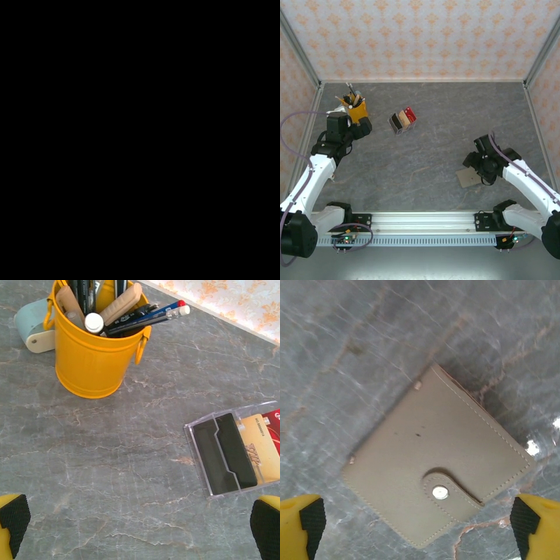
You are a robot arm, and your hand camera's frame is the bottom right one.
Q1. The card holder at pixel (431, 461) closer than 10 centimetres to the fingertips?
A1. Yes

